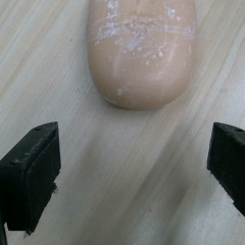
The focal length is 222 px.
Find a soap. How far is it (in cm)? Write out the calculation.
Position in the image: (141, 54)
Opposite edges: (88, 55), (193, 55)
Size in the image = 193 - 88 = 105 px
Real size ≈ 5.3 cm
Depth = focal length · real size / size in the image = 222 · 5.3 / 105 = 11.2 cm
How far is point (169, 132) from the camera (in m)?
0.126
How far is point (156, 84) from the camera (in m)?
0.106
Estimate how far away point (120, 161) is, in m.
0.125
